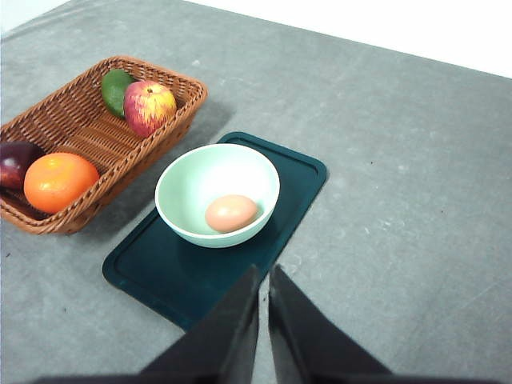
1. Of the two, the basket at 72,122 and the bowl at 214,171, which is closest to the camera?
The bowl.
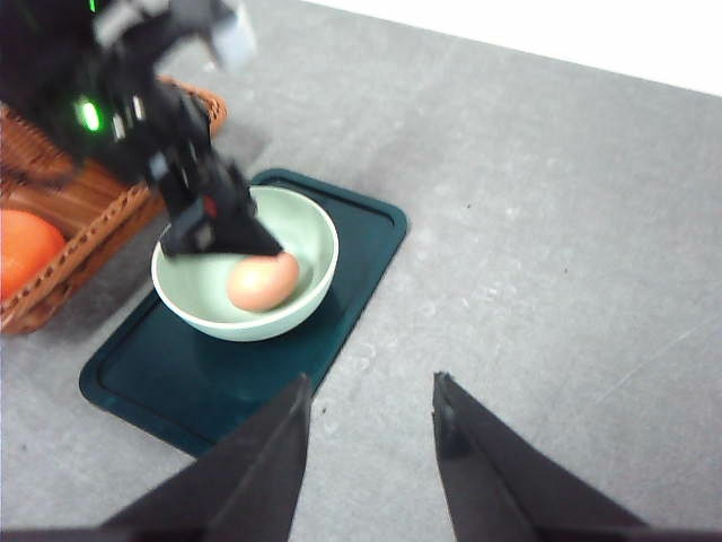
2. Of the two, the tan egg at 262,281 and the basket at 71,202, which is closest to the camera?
The tan egg.
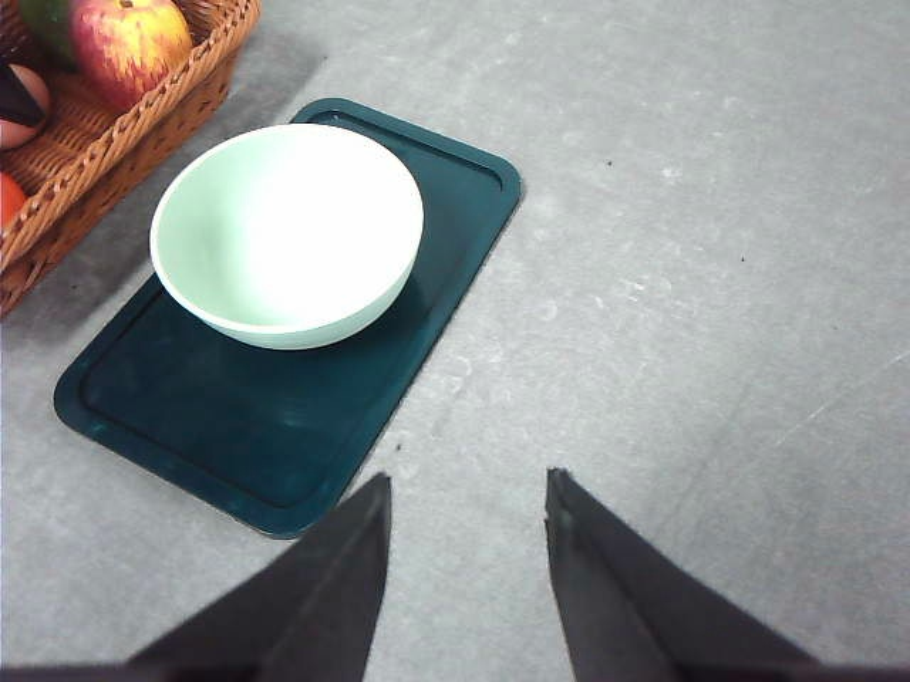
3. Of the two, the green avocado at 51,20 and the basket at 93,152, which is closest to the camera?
The basket.
